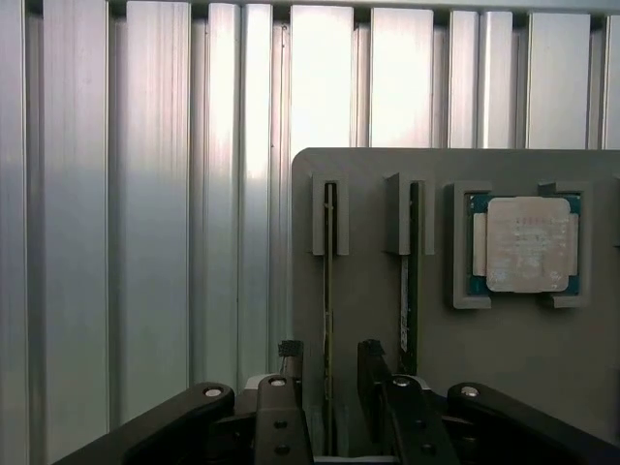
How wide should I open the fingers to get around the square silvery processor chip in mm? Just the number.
39
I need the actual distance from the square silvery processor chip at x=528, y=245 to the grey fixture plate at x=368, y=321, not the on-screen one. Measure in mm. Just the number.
80
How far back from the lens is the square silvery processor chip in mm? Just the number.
171
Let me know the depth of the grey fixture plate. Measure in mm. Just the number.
182
